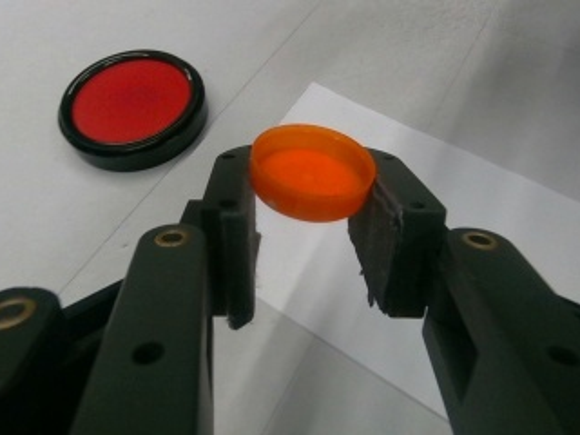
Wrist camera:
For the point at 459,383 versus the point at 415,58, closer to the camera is the point at 459,383.
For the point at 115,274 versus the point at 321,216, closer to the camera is the point at 321,216.
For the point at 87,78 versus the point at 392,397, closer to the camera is the point at 392,397.
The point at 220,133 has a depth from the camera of 7.2 inches.
